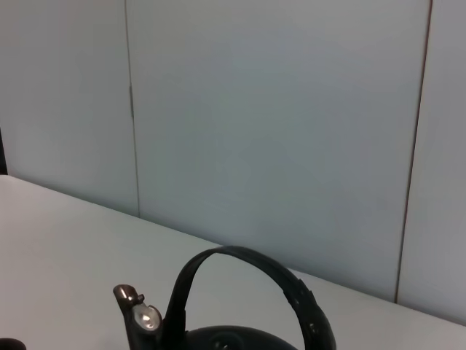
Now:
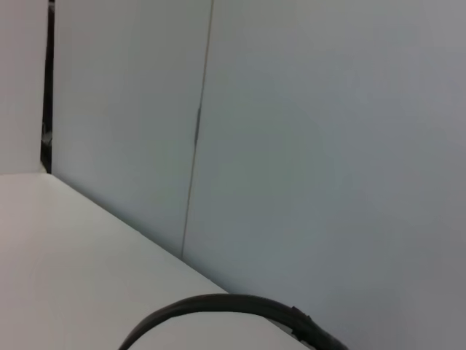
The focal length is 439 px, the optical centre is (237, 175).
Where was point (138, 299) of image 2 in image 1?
[109, 248]
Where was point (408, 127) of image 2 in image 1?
[286, 70]
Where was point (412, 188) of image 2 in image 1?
[296, 115]
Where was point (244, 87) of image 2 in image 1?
[162, 62]
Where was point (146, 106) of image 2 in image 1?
[83, 94]
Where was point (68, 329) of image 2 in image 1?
[57, 275]
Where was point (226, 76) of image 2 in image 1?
[146, 56]
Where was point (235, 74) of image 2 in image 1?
[153, 52]
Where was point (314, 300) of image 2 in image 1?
[247, 218]
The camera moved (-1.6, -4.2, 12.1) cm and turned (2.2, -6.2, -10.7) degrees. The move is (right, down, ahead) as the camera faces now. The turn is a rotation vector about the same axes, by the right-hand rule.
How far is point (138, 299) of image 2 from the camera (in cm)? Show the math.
Same point in image 1: (109, 248)
Lens distortion: small
With the camera's turn undone = (109, 248) rotated by (-2.2, 6.2, 10.7) degrees = (146, 243)
Disparity in y = 243 - 299 = -56 px
Pixels from centre = 243 - 175 = 68 px
Depth = (focal length * move down - pixels from centre * move ahead) / disparity = (439 * (-4.2) - 68 * 12.1) / (-56) = (-1843.8 - 822.8) / (-56) = -2666.6 / (-56) = 47.6 cm
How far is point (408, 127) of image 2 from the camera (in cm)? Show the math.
Same point in image 1: (286, 70)
Lens distortion: small
With the camera's turn undone = (286, 70) rotated by (-2.2, 6.2, 10.7) degrees = (351, 101)
Disparity in x = 351 - 408 = -57 px
Pixels from centre = 351 - 237 = 114 px
Depth = (focal length * move right - pixels from centre * move ahead) / disparity = (439 * (-1.6) - 114 * 12.1) / (-57) = (-702.4 - 1379.4) / (-57) = -2081.8 / (-57) = 36.5 cm
